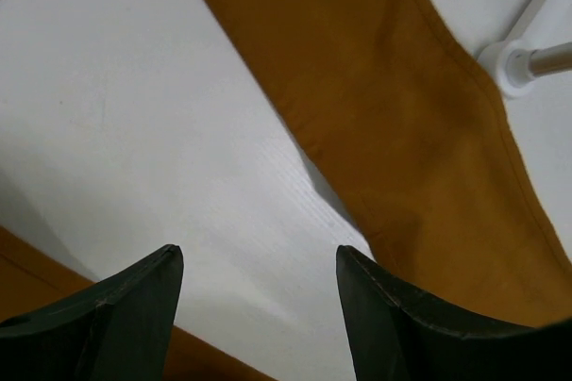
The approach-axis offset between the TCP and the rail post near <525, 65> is two hundred thirty-eight millimetres.
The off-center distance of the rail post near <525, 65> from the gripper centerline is two hundred forty-two millimetres right.
